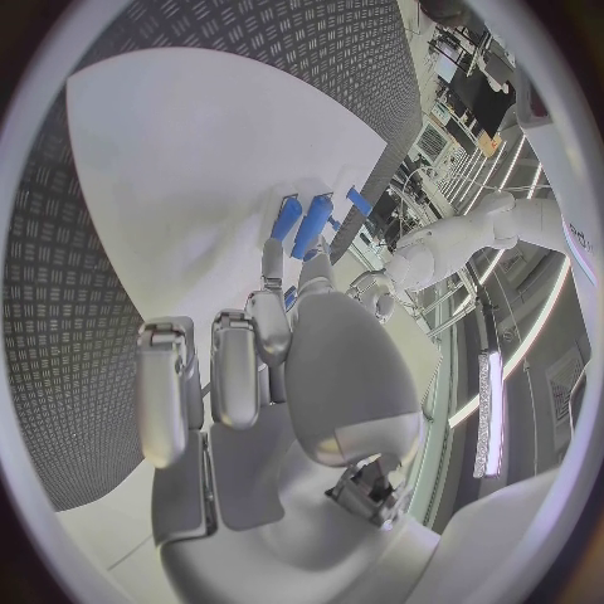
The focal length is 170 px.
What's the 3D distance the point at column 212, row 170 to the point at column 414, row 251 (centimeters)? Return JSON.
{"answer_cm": 43.1}
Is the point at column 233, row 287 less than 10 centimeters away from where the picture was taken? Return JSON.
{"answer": false}
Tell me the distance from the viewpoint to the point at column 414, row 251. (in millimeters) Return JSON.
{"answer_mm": 347}
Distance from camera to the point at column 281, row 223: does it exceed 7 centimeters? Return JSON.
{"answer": true}
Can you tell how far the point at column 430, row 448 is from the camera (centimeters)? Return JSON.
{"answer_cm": 130.0}
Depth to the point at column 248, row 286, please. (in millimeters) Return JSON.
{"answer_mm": 196}
